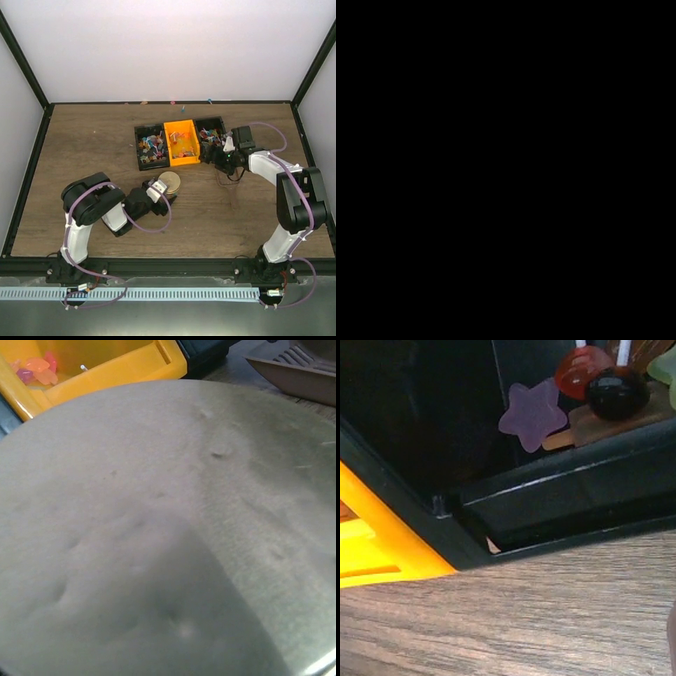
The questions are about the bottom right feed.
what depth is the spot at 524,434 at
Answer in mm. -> Its depth is about 144 mm.
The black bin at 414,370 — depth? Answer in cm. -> Around 11.7 cm.
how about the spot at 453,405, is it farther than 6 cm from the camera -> yes
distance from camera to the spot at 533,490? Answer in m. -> 0.105 m.
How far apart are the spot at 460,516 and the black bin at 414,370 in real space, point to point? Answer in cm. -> Somewhere around 3.9 cm.
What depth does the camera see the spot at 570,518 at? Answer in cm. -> Maybe 10.8 cm.
